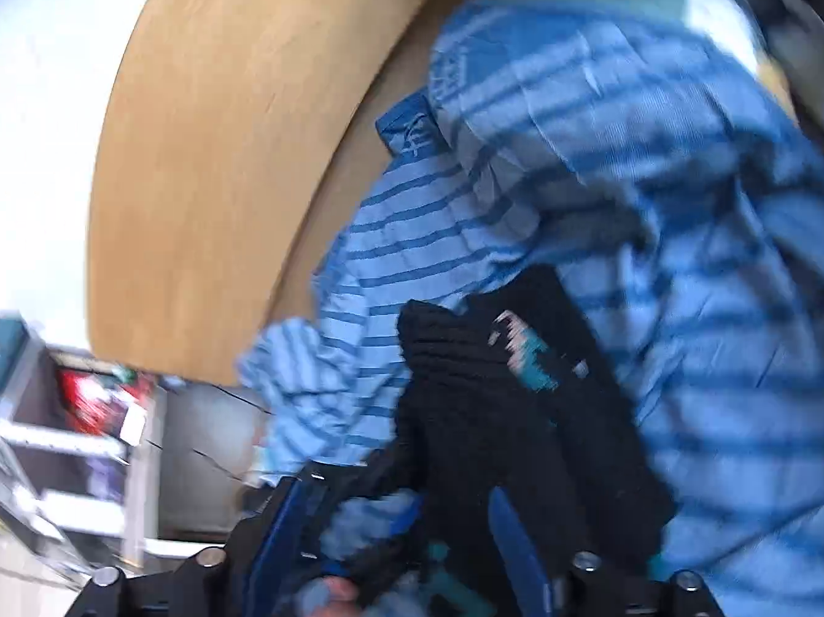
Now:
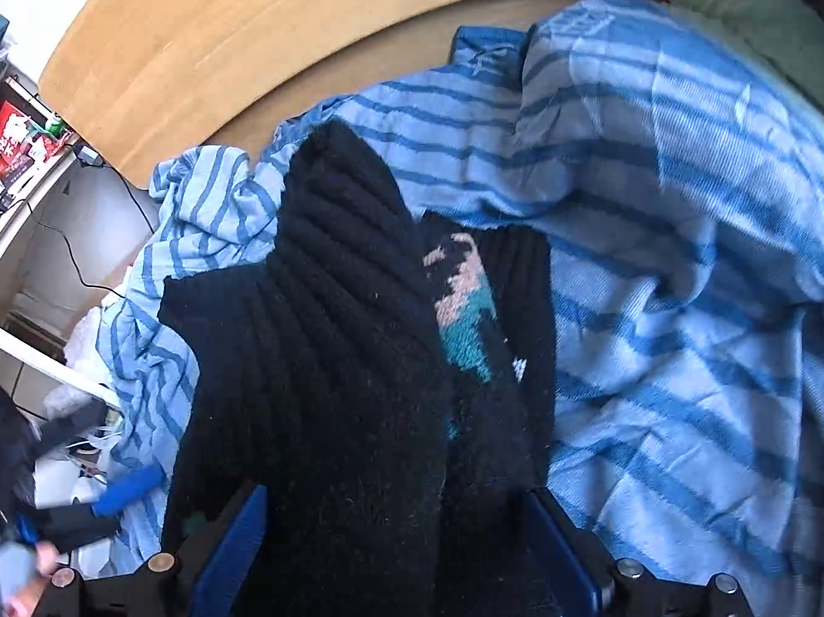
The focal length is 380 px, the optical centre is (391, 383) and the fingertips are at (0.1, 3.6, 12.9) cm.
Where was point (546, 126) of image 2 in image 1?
[491, 183]
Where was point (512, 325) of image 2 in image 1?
[561, 342]
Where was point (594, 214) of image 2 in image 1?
[565, 221]
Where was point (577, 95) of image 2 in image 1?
[493, 151]
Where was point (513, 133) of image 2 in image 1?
[476, 196]
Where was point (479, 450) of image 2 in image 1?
[576, 441]
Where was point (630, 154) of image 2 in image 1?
[552, 175]
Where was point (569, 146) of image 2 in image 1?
[516, 189]
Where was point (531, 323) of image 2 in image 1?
[571, 335]
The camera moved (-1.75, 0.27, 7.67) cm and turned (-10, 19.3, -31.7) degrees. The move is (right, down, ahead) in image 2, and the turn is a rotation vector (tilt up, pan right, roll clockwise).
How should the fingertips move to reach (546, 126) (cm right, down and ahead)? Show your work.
In image 1: (491, 183)
Lens distortion: too large to triangulate
Depth ≈ 17.8 cm
Right of the camera ≈ 9.5 cm
Down from the camera ≈ -15.7 cm
From the fingertips = (right, down, depth) − fingertips = (9.5, -15.7, 17.8) − (0.1, 3.6, 12.9) = (9.4, -19.3, 4.9) cm
If I closed now, would that point be between the fingertips? no
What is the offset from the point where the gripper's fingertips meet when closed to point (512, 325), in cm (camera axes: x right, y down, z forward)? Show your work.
In image 1: (561, 342)
Lens distortion: too large to triangulate
Depth ≈ 17.3 cm
Right of the camera ≈ 5.8 cm
Down from the camera ≈ -2.8 cm
From the fingertips = (right, down, depth) − fingertips = (5.8, -2.8, 17.3) − (0.1, 3.6, 12.9) = (5.7, -6.4, 4.4) cm
If I closed now, would that point be between the fingertips? no
